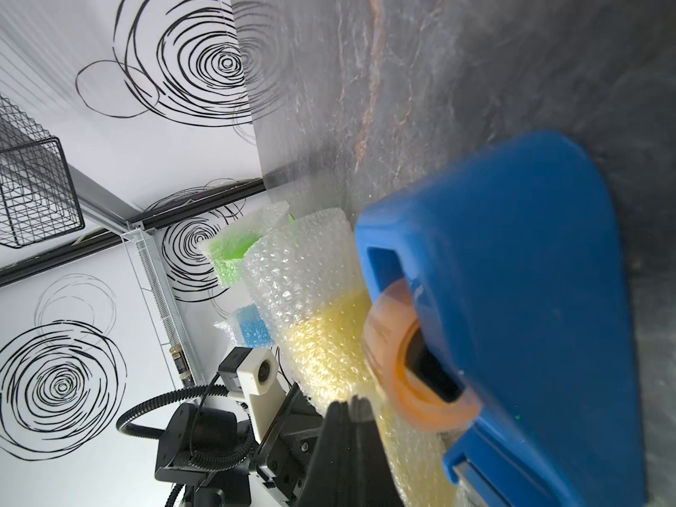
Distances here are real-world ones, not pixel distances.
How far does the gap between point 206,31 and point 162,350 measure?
73.3cm

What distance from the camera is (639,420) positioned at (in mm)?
78

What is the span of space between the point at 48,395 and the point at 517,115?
1109mm

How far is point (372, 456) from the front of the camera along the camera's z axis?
0.068m

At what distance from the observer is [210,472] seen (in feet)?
1.064

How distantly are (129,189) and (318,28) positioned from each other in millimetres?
784

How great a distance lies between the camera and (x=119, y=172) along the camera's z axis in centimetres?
68.4

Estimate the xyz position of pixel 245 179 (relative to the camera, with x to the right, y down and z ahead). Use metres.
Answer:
(-0.297, -0.224, 0.929)

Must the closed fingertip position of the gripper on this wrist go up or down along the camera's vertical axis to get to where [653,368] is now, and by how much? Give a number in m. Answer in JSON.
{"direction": "up", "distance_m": 0.022}

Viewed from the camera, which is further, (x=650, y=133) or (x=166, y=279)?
(x=166, y=279)

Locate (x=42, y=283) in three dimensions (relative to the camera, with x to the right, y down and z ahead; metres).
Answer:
(-0.799, 0.075, 0.798)

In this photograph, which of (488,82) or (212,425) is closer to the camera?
(488,82)

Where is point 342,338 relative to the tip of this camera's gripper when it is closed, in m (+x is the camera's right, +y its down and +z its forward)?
(-0.001, 0.011, 0.123)

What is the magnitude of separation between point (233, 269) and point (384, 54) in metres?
0.476

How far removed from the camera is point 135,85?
0.508m

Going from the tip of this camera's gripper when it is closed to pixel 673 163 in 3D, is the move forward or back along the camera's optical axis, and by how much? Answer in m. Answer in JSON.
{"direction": "back", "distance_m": 0.041}

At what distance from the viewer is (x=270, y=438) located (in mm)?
273

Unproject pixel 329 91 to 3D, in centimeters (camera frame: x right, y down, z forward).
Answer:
(-0.6, -10.6, 19.9)

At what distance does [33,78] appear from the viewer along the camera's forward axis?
438mm

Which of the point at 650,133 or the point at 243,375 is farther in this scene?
the point at 243,375

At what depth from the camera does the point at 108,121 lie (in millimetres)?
552

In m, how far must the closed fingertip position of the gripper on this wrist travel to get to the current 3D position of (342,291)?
0.132

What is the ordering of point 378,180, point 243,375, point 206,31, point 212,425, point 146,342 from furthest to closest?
point 146,342, point 206,31, point 212,425, point 243,375, point 378,180

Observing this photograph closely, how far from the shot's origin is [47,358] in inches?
30.29

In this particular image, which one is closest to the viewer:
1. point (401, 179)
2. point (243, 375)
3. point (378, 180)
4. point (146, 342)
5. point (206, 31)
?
point (401, 179)

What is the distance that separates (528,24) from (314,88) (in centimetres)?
18.1

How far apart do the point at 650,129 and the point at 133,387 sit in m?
1.020
